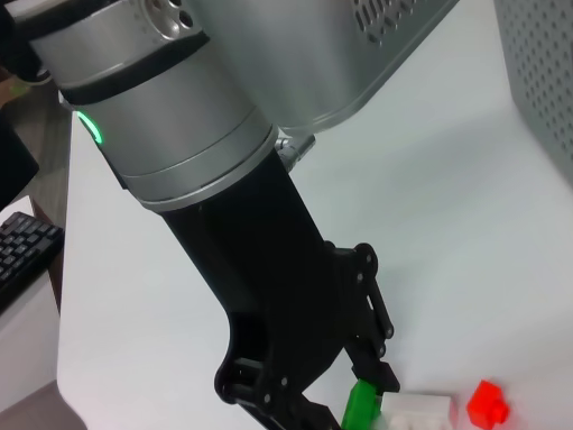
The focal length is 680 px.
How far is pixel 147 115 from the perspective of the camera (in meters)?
0.194

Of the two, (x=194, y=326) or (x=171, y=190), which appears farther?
(x=194, y=326)

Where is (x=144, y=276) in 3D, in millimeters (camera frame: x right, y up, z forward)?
(-94, -41, 456)

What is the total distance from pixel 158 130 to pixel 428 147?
273 mm

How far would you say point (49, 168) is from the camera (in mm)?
2121

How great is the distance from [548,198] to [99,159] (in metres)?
0.366

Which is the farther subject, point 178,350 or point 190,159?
point 178,350

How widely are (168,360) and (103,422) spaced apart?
0.154 feet

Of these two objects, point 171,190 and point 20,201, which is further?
point 20,201

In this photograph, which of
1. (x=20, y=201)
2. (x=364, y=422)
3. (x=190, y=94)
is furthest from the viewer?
(x=20, y=201)

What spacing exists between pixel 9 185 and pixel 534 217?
64.1cm

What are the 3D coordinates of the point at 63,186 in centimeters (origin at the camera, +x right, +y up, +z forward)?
(-64.6, 8.1, 202.0)

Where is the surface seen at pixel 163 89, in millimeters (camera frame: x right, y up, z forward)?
(-34, 35, 190)

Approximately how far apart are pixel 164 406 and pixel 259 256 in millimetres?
182

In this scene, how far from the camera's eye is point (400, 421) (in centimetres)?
30.7

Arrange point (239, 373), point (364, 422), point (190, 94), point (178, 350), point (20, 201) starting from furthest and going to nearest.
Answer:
point (20, 201)
point (178, 350)
point (364, 422)
point (239, 373)
point (190, 94)

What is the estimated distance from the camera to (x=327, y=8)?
0.539ft

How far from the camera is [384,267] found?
0.382m

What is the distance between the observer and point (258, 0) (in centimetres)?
16.1

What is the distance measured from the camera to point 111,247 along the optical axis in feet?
1.608

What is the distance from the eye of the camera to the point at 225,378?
0.819 feet

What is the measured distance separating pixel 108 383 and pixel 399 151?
23.0 centimetres

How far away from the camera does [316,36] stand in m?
0.166
